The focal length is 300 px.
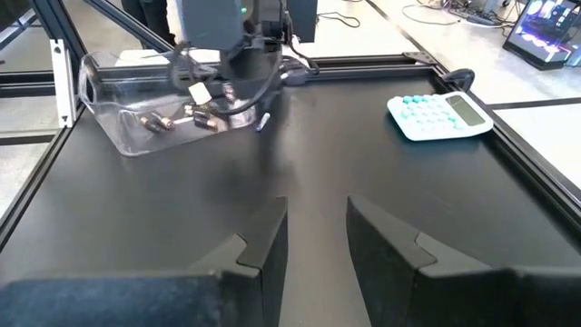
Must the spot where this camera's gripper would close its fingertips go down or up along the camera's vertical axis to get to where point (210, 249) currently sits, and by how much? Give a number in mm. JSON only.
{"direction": "down", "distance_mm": 83}

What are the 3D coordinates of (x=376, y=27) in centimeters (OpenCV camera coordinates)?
(92.3, -145.2, 312.2)

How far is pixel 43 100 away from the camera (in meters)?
0.568

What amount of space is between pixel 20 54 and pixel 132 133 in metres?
3.024

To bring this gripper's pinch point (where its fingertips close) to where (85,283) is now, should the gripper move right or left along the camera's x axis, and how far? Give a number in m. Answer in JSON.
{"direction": "left", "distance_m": 0.034}

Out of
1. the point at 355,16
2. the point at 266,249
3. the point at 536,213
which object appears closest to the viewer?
the point at 266,249

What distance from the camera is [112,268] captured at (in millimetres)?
336

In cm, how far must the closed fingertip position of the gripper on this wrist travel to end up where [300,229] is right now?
27.5

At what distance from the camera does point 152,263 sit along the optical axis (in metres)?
0.341

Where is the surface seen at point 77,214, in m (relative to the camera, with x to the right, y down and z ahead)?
(-0.280, 0.066, 0.388)

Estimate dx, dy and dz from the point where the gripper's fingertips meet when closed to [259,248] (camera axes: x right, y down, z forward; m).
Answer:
(-0.017, 0.000, -0.043)

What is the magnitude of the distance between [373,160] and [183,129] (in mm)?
310

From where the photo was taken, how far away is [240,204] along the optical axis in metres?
0.402

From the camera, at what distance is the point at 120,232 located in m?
0.369

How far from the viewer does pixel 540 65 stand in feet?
8.431

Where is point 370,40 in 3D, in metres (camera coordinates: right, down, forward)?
(0.802, -1.221, 2.896)

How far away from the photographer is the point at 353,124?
529mm

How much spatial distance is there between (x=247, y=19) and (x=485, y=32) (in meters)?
3.711

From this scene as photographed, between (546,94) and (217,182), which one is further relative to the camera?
(546,94)

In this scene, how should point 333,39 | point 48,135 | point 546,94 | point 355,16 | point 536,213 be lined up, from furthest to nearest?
point 355,16, point 333,39, point 546,94, point 48,135, point 536,213

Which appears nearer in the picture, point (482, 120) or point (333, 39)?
point (482, 120)

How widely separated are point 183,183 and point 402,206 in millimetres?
311

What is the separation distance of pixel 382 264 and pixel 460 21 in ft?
13.529

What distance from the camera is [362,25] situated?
315.5 cm

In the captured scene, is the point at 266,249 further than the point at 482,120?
No

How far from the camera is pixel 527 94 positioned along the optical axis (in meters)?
2.262

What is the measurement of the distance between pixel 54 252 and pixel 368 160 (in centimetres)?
43.5
